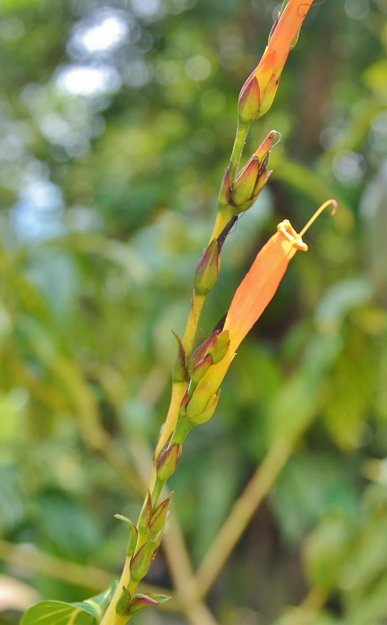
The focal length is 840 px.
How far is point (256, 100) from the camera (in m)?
0.168
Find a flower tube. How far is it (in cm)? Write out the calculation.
Position in the image: (258, 292)
Opposite edges: (208, 395), (328, 200)
Size in the image = sqrt((328 - 208)**2 + (395 - 200)**2) = 229 px
Physical size ~ 4.8 cm
Distance from the camera = focal length * physical size / size in the image = 840 * 4.8 / 229 = 17.6 cm
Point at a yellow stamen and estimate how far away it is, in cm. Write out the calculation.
Position in the image: (318, 214)
Opposite edges: (299, 233), (335, 200)
Size in the image = sqrt((335 - 299)**2 + (233 - 200)**2) = 49 px
Physical size ~ 1.1 cm
Distance from the camera = focal length * physical size / size in the image = 840 * 1.1 / 49 = 18.9 cm
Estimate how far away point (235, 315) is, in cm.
17.4
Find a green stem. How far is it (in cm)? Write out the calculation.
Position in the image: (192, 325)
Opposite edges: (186, 365), (198, 295)
Size in the image = sqrt((198 - 186)**2 + (365 - 295)**2) = 71 px
Physical size ~ 1.4 cm
Distance from the camera = focal length * physical size / size in the image = 840 * 1.4 / 71 = 16.6 cm
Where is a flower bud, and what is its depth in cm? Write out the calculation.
Position in the image: (207, 270)
Opposite edges: (200, 294), (215, 239)
Size in the image = sqrt((215 - 200)**2 + (294 - 239)**2) = 57 px
Physical size ~ 1.1 cm
Distance from the camera = focal length * physical size / size in the image = 840 * 1.1 / 57 = 16.2 cm
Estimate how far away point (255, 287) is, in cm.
17.6
